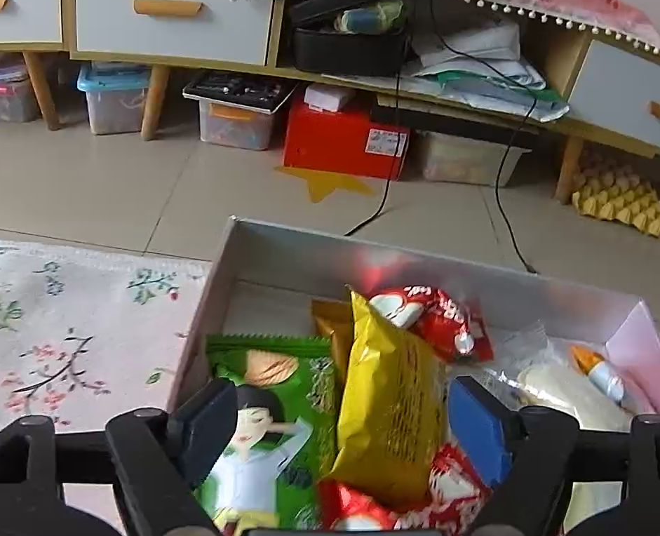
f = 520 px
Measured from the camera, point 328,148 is 96 centimetres away.
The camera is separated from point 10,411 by 21 centimetres.
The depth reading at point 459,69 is 84 centimetres.
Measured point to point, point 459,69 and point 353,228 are 34 centimetres apart.
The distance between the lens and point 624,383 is 24 centimetres.
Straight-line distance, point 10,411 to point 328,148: 82 centimetres.
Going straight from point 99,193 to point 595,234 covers 97 centimetres.
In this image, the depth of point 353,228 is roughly 88 centimetres.
